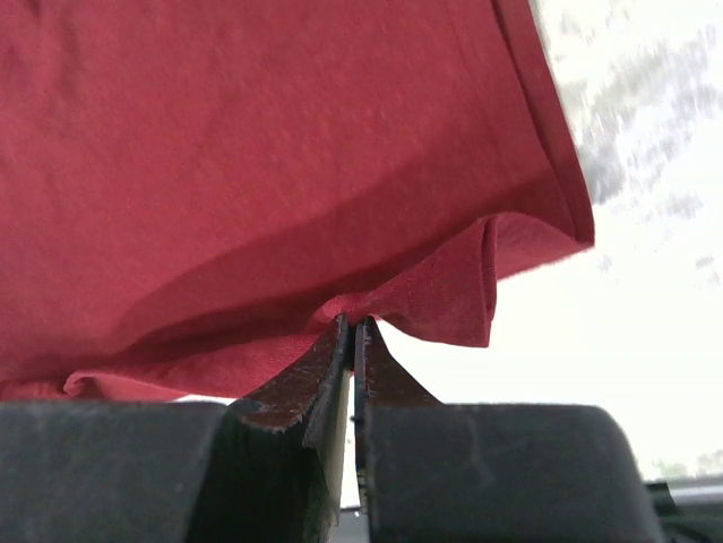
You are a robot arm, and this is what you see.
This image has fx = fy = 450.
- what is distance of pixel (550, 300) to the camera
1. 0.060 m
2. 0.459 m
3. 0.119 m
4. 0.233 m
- 4
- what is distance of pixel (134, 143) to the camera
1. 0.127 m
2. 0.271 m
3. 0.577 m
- 2
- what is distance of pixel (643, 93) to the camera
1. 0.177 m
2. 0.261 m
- 1
